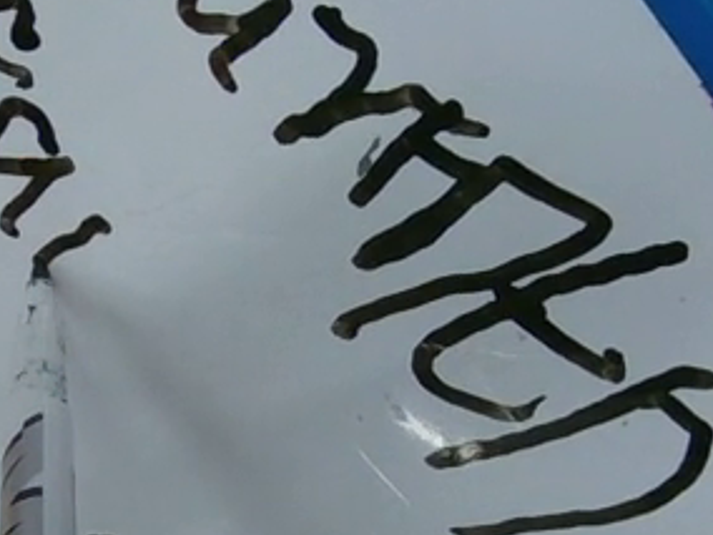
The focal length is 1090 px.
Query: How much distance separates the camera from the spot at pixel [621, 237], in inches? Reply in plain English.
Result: The spot at pixel [621, 237] is at a depth of 6 in.
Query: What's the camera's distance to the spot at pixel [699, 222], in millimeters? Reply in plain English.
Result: The estimated depth of the spot at pixel [699, 222] from the camera is 148 mm.
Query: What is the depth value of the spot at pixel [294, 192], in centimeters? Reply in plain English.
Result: The camera sees the spot at pixel [294, 192] at a depth of 16 cm.
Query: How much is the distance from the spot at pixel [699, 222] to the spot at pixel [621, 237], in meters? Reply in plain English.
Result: The segment joining the spot at pixel [699, 222] and the spot at pixel [621, 237] has a length of 0.01 m.
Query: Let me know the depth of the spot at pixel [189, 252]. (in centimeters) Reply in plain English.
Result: The spot at pixel [189, 252] appears at a camera distance of 17 cm.
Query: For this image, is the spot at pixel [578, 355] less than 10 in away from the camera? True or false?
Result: True
